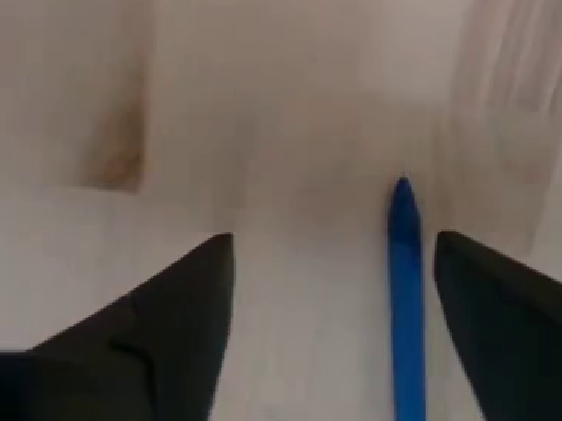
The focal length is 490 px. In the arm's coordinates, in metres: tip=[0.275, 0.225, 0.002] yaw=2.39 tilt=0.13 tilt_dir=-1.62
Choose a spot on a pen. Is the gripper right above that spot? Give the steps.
Pen: at (408, 317)
Going straight down, the gripper lands at: (333, 236)
Gap right in the image ≈ 0.020 m
Gap up in the image ≈ -0.021 m
Image right, in the arm's axes = (cos(yaw), sin(yaw)) = (cos(2.39), sin(2.39)) = (-0.731, 0.683)
Image up, in the arm's axes = (-sin(yaw), cos(yaw)) = (-0.683, -0.731)
Move = gap right × image right + gap up × image up = 0.020 × (-0.731, 0.683) + (-0.021) × (-0.683, -0.731) = (0.000, 0.029) m
Target = tip + move = (0.275, 0.225) + (0.000, 0.029) = (0.275, 0.254) m
Distance to move = √(0.000² + 0.029²) = 0.029 m
Lined up (within 0.02 m)? 0.029 ≥ 0.02, so no
